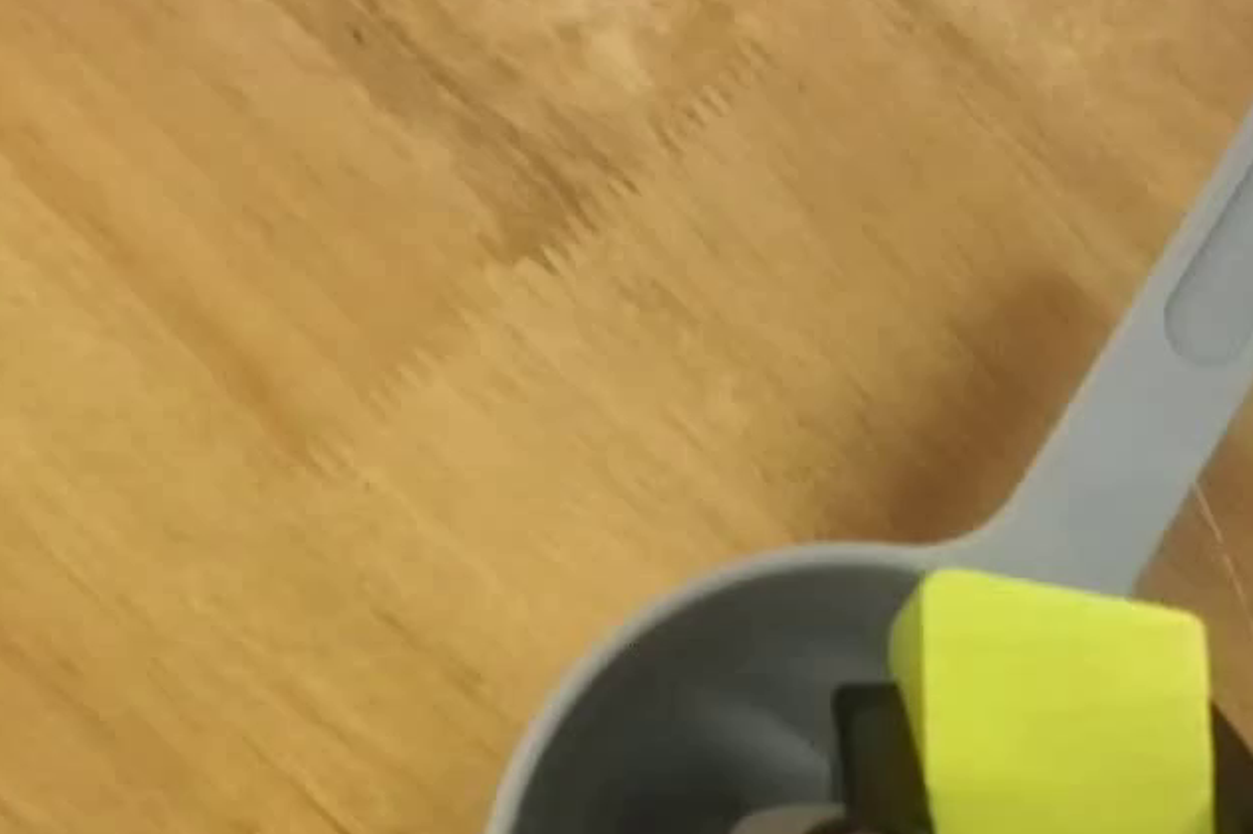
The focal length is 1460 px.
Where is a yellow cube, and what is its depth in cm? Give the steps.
Pixel: (1067, 741)
Edge pixels: (906, 708), (1215, 764)
Apparent span = sqrt((1215 - 906)^2 + (764 - 708)^2) = 314 px
Physical span ≈ 3.2 cm
Depth = focal length * physical span / apparent span = 1460 * 3.2 / 314 = 14.9 cm
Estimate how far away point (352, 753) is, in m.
0.222
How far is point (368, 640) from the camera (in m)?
0.224
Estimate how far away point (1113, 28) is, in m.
0.251
